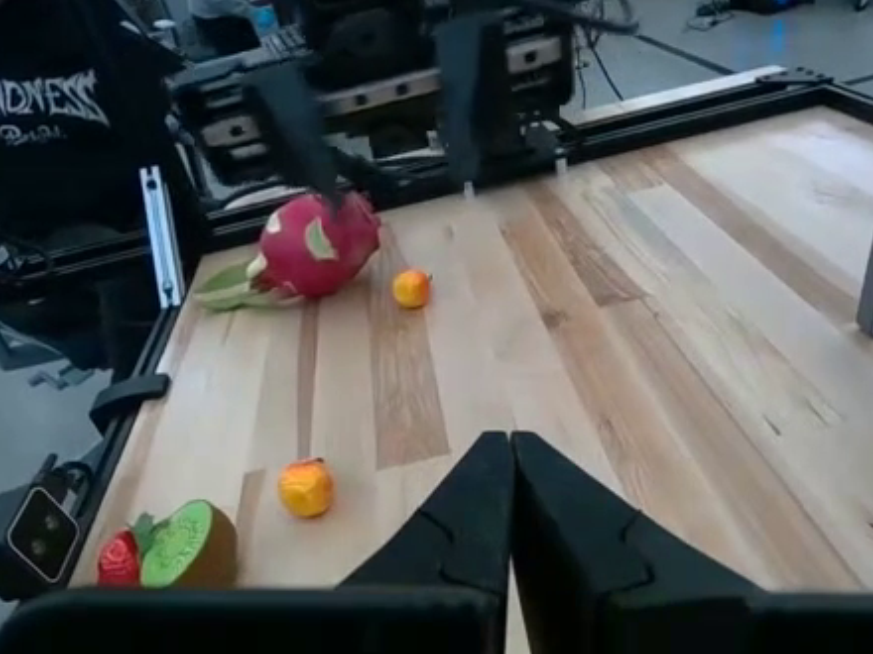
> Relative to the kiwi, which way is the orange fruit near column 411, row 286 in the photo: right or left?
right
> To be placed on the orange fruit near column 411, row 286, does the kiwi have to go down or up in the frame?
up
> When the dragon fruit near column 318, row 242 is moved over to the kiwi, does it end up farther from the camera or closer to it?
closer
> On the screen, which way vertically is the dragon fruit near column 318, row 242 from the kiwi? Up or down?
up
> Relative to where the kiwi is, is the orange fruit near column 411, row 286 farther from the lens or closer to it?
farther
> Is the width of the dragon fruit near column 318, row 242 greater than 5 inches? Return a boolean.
false
